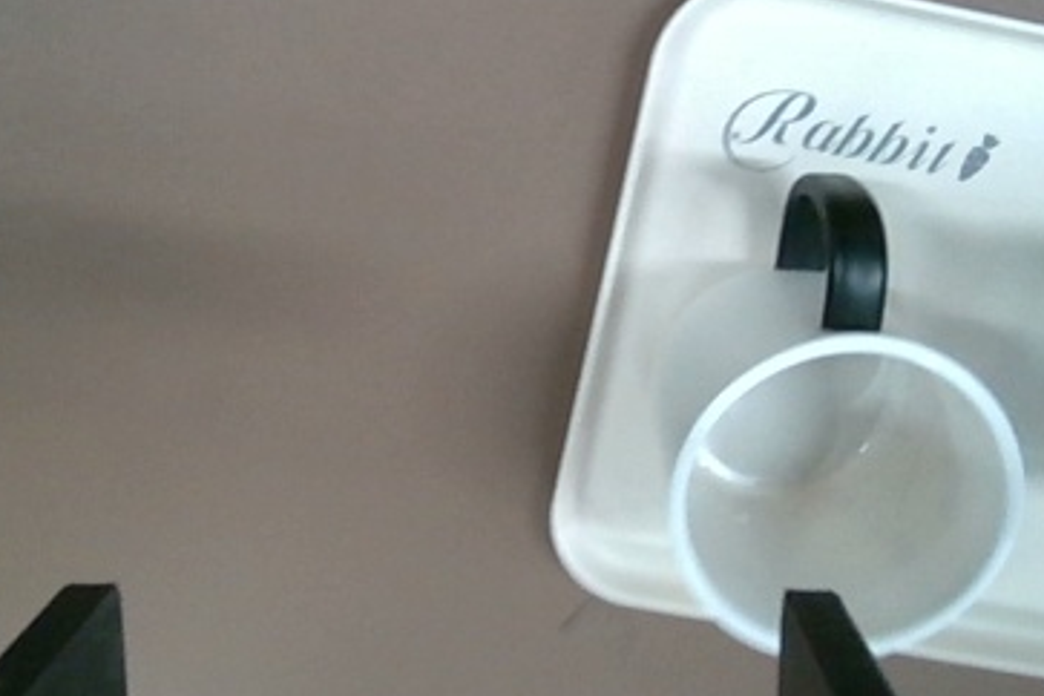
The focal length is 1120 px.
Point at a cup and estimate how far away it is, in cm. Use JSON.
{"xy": [846, 467], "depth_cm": 38.5}
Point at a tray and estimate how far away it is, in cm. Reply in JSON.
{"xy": [1039, 159], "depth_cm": 36.2}
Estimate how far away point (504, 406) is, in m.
0.386
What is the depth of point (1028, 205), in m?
0.366
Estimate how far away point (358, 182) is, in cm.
36.6
